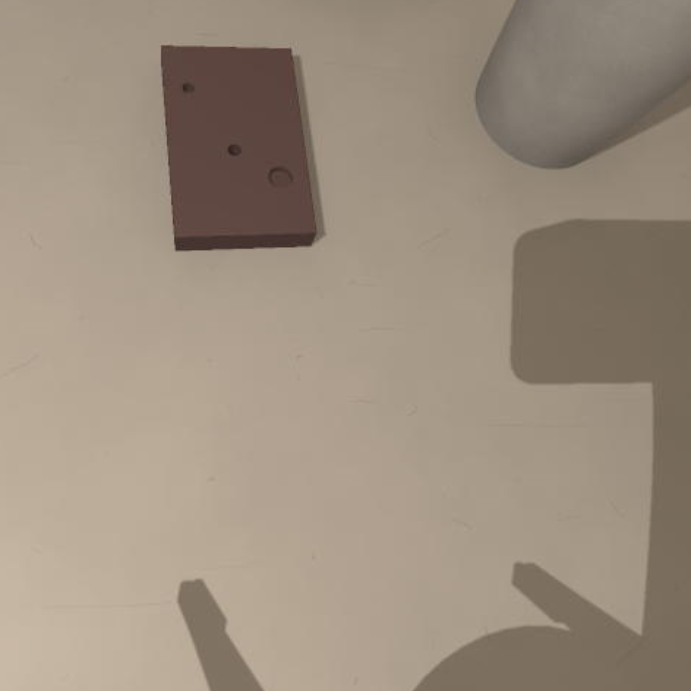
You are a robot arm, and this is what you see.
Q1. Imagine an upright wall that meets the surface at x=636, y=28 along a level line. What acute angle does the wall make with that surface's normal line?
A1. 87°

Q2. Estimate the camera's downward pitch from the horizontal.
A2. 67°

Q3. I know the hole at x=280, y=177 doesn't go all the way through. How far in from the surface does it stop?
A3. 0.3 cm

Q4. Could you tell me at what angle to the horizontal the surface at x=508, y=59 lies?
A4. 85°

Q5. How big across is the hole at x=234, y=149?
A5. 0.6 cm

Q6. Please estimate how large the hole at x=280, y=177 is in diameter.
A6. 1.0 cm

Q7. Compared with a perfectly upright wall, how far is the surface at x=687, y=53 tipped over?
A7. 4°

